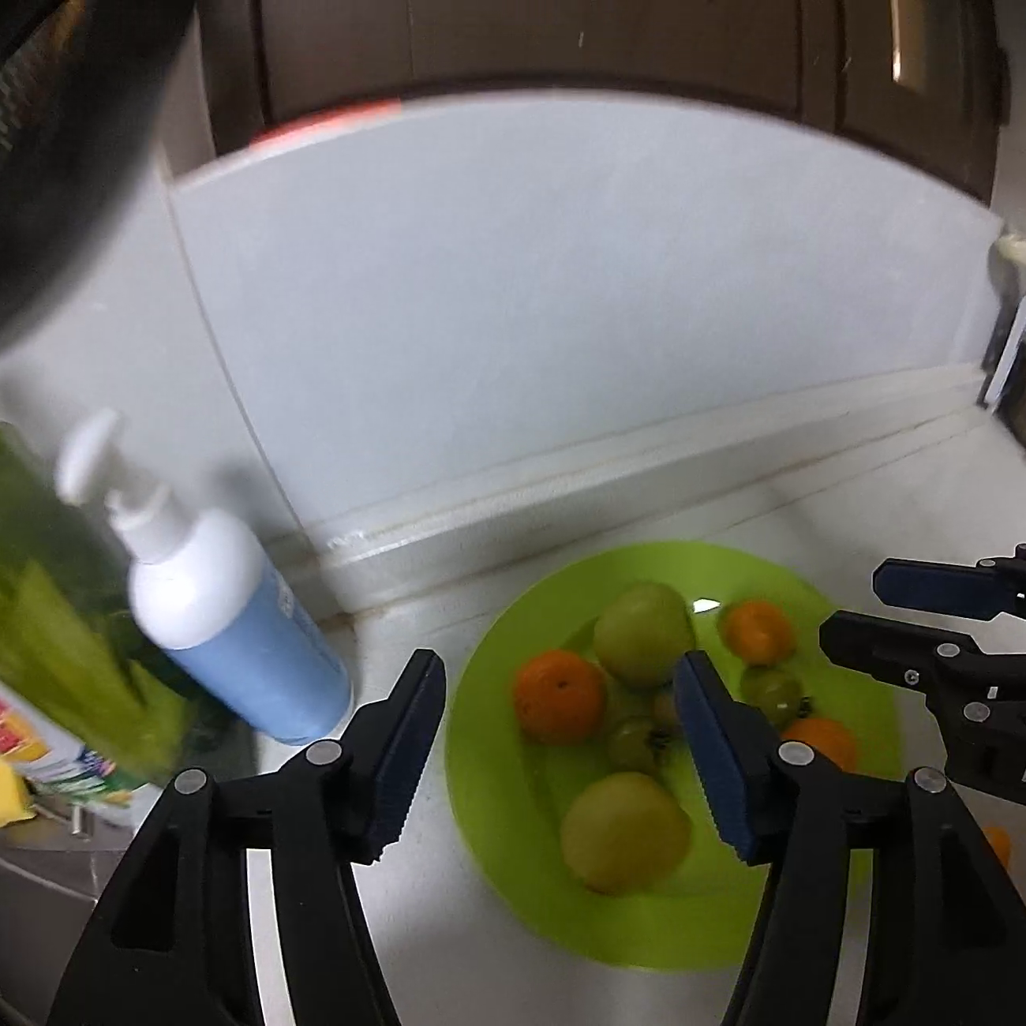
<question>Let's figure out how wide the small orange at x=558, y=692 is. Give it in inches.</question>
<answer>about 1.5 in</answer>
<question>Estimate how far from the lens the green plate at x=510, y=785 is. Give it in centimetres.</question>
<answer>about 18.9 cm</answer>
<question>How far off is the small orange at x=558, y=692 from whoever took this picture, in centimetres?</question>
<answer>about 19.4 cm</answer>
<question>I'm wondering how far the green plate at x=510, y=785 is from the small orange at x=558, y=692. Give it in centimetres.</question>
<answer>about 4.8 cm</answer>
